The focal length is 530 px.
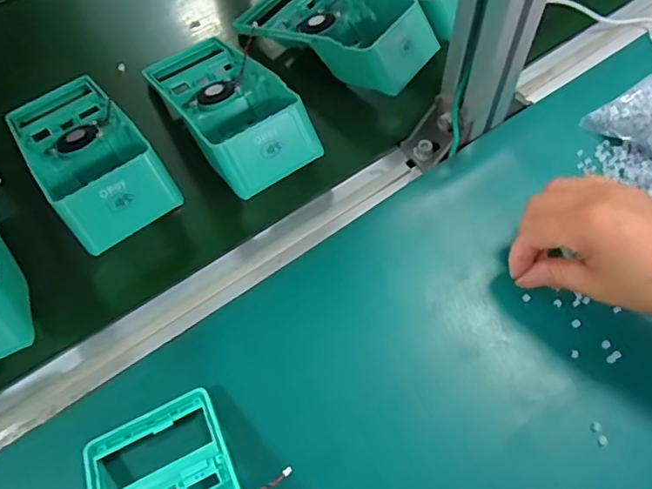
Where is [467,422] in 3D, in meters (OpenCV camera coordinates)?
(0.091, 0.114, 0.335)

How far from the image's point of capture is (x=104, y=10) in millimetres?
627

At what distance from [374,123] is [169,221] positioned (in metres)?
0.19

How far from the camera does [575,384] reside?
0.34m

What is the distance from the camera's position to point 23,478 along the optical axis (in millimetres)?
330

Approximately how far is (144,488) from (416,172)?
0.29 m

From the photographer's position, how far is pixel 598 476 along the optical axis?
314mm

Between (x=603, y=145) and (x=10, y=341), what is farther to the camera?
(x=603, y=145)

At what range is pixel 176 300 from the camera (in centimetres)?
38.5

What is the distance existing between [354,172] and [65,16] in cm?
41.4

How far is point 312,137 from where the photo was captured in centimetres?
41.3

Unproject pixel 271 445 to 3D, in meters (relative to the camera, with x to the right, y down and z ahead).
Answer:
(-0.034, 0.126, 0.332)

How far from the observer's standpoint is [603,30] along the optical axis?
0.50 meters

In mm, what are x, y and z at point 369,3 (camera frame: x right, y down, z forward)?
(40, -221, 483)

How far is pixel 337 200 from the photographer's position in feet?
1.39

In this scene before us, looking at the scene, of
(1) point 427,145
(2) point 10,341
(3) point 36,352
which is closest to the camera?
(2) point 10,341

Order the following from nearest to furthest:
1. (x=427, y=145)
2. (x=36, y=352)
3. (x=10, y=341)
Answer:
(x=10, y=341)
(x=36, y=352)
(x=427, y=145)

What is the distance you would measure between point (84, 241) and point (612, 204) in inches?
13.65

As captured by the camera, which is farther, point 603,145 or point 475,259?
point 603,145

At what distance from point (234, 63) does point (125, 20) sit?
0.833ft

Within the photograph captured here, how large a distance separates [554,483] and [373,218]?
218 millimetres

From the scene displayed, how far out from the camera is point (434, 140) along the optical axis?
442 millimetres
